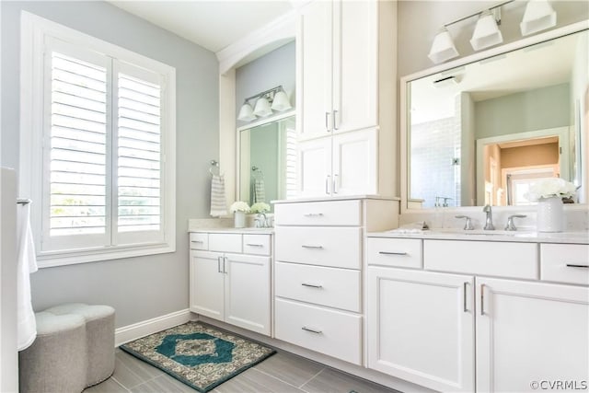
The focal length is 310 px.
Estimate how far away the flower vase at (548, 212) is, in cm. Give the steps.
Edge pixels: (550, 197), (550, 232)
True size ≈ 17.8 cm
Size in the image = 232 - 197 = 35 px
Distance from the camera = focal length × true size / size in the image = 310 × 17.8 / 35 = 157.7 cm
